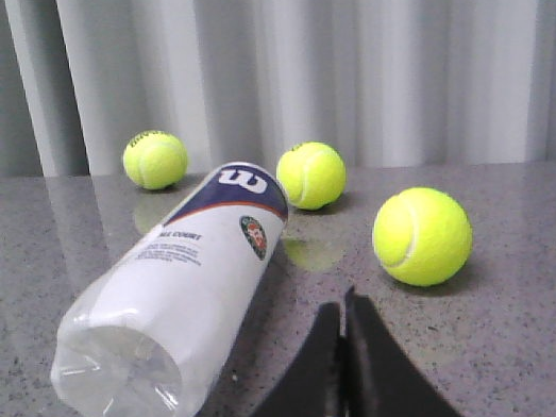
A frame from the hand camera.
Depth-wise, along the approach, the ball lies in front of the fingers by 14.3 in.
The TCP must translate sideways to align with the ball, by 1.2 in left.
